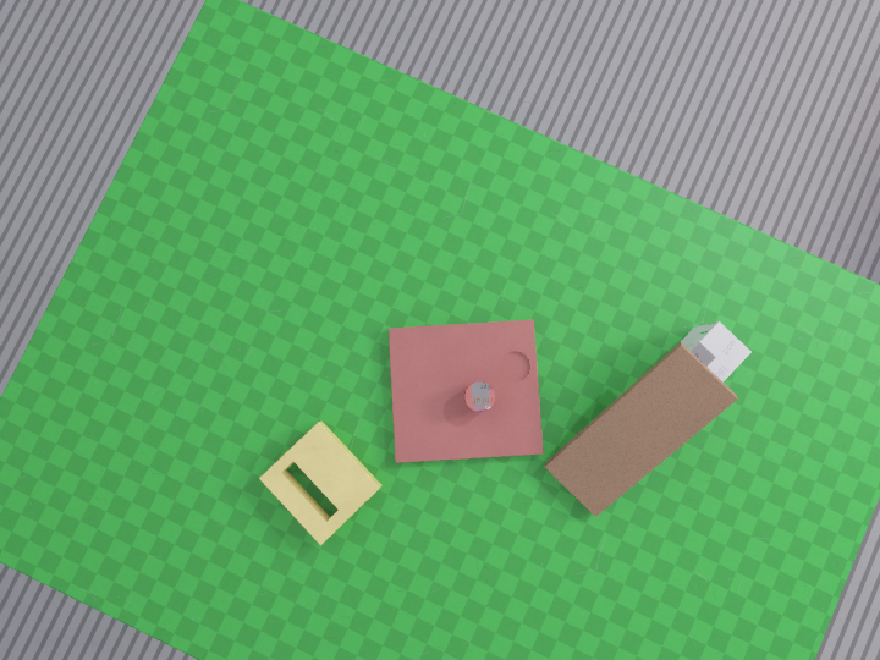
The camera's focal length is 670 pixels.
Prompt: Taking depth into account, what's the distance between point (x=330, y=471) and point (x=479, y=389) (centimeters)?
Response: 16.4

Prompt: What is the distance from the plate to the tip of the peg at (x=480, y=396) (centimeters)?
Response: 2.2

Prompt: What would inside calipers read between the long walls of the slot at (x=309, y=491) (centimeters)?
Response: 1.6

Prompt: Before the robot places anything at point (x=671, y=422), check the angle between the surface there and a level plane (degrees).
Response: 23

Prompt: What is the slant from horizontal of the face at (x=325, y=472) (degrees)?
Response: 0

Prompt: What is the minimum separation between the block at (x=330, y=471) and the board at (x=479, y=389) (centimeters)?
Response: 2.6

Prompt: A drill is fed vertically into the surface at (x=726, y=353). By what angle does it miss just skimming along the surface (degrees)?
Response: 90

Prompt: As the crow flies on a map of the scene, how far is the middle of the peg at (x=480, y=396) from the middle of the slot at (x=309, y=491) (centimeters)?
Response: 18.7

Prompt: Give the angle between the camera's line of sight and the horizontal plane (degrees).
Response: 85

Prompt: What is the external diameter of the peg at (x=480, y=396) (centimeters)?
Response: 2.9

